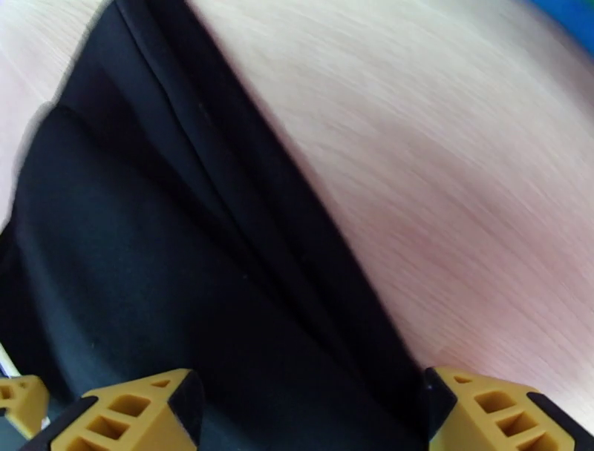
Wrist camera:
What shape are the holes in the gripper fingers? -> Roughly four-sided, some triangular
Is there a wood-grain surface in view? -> Yes, there is
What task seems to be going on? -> Handling or folding dark cloth
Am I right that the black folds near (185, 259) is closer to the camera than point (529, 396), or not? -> No.
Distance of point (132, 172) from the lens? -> Maybe 95 mm.
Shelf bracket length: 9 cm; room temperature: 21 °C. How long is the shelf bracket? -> The shelf bracket is 9 cm long.
